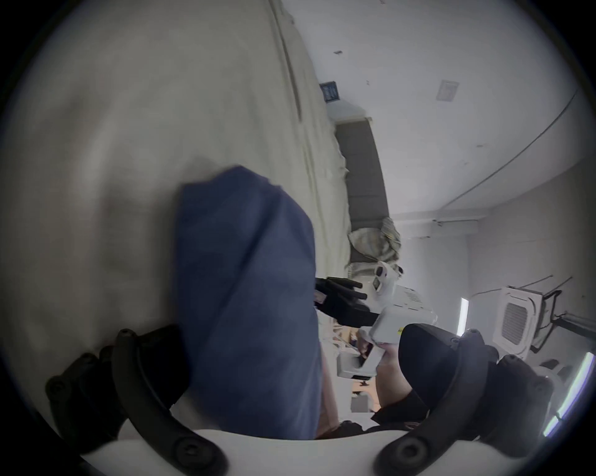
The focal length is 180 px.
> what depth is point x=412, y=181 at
2295 millimeters.
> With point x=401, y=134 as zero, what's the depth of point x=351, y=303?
My estimate is -1091 millimeters.
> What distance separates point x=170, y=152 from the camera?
It's 60 millimeters away.
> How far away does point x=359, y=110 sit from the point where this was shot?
I'd say 1082 millimeters.
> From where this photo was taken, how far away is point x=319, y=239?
It's about 392 millimeters away.
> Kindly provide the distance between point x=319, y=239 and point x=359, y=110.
approx 1278 millimeters
